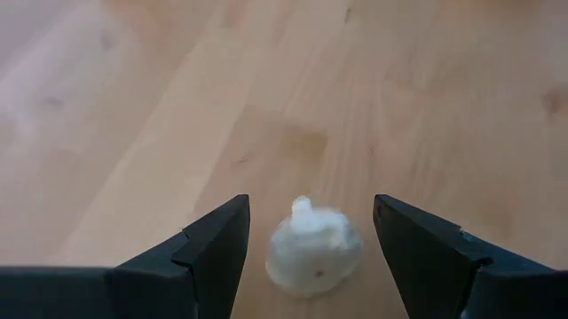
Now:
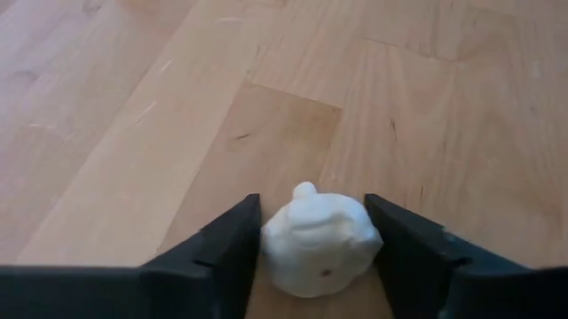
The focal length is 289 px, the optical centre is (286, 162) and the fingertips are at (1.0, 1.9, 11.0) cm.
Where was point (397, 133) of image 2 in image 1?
[375, 155]
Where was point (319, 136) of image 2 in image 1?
[309, 159]
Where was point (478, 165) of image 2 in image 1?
[444, 185]
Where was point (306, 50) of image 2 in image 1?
[299, 81]
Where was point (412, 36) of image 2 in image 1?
[391, 69]
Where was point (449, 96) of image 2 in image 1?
[421, 122]
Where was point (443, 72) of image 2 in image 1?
[417, 101]
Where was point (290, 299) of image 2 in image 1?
[287, 295]
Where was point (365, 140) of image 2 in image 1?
[348, 162]
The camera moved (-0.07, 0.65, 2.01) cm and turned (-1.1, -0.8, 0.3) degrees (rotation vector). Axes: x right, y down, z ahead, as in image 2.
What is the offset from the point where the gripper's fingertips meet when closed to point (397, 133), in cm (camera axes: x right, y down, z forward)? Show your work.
In image 1: (375, 155)
Lens distortion: small
With the camera's turn undone = (375, 155) rotated by (1.1, 0.8, -0.3) degrees = (379, 149)
Parallax in x = 379 − 397 = -18 px
Pixels from centre = 379 − 286 = 93 px
Depth = (focal length × move right − pixels from centre × move ahead) / parallax = (289 × (-0.07) − 93 × 2.01) / (-18) = (-20.23 − 186.93) / (-18) = -207.16 / (-18) = 11.5 cm
Right of the camera = (x − centre x) × depth / focal length = (397 − 286) × 11.5 / 289 = 4.4 cm
Down from the camera = (y − centre y) × depth / focal length = (133 − 162) × 11.5 / 289 = -1.2 cm
Offset = (right, down, depth) − fingertips = (4.4, -1.2, 11.5) − (1.0, 1.9, 11.0) = (3.4, -3.1, 0.5) cm
Would closing now pinch that exact spot? no
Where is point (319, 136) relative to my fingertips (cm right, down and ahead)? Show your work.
In image 1: (309, 159)
Lens distortion: small
With the camera's turn undone = (309, 159) rotated by (1.1, 0.8, -0.3) degrees = (313, 153)
Parallax in y = 153 − 136 = 17 px
Pixels from centre = 153 − 162 = -9 px
Depth = (focal length × move down − pixels from centre × move ahead) / parallax = (289 × 0.65 − (-9) × 2.01) / 17 = (187.85 − (-18.09)) / 17 = 205.94 / 17 = 12.1 cm
Right of the camera = (x − centre x) × depth / focal length = (319 − 286) × 12.1 / 289 = 1.4 cm
Down from the camera = (y − centre y) × depth / focal length = (136 − 162) × 12.1 / 289 = -1.1 cm
Offset = (right, down, depth) − fingertips = (1.4, -1.1, 12.1) − (1.0, 1.9, 11.0) = (0.4, -3.0, 1.1) cm
Would closing now pinch that exact spot? no
